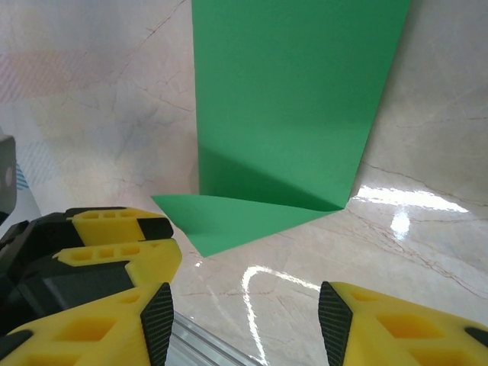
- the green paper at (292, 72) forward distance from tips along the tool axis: 2.6 in
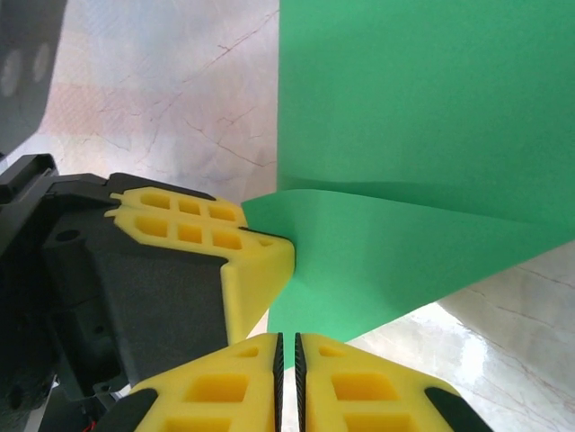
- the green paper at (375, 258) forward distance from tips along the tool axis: 1.0 in
